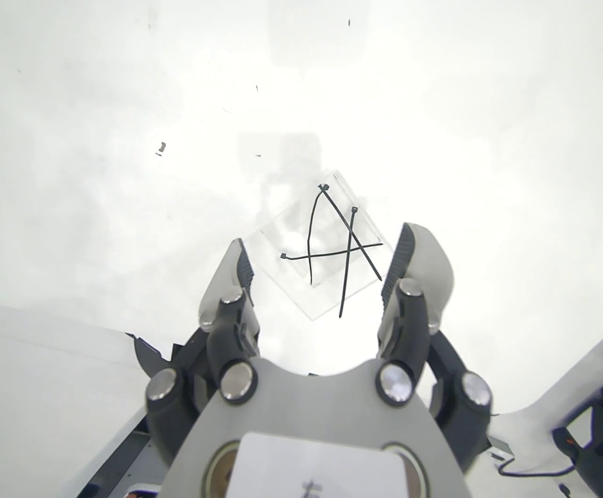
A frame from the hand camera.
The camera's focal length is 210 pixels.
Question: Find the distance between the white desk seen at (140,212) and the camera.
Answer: 18.7 cm

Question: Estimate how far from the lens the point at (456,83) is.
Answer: 15.8 cm

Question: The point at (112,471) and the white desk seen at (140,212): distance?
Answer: 51.0 cm

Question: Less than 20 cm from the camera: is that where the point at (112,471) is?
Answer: no

